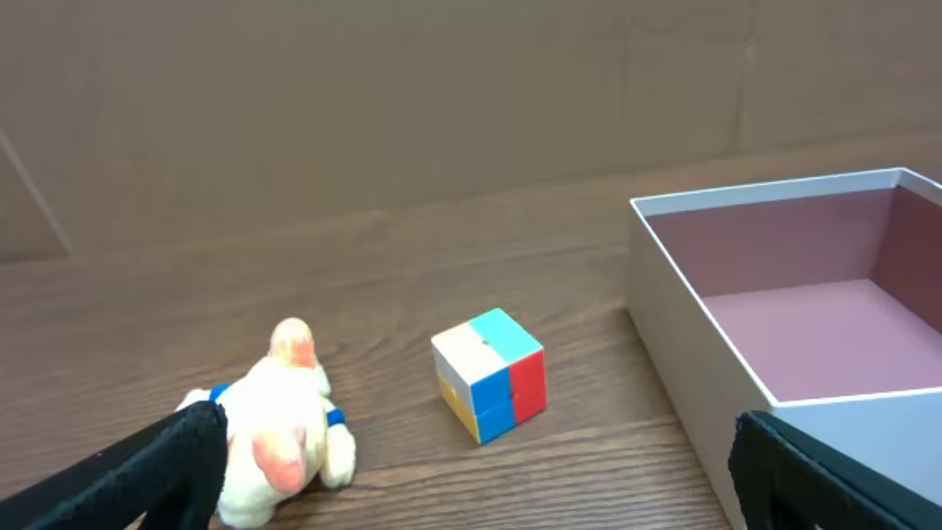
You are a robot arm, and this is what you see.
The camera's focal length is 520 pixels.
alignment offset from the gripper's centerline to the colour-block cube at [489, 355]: right: 0.5 cm, down: 11.2 cm
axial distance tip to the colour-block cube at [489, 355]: 16.3 cm
